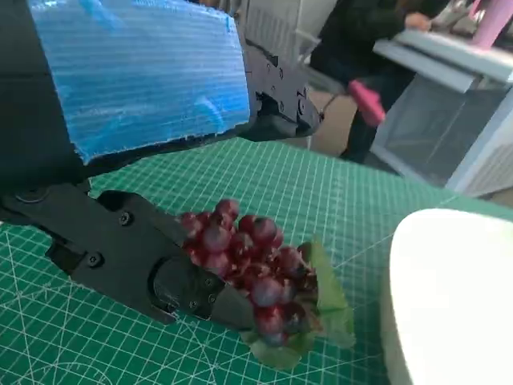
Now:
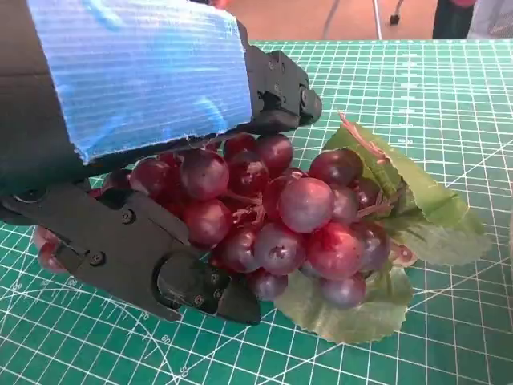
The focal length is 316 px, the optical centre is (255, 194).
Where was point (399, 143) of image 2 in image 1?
[330, 234]
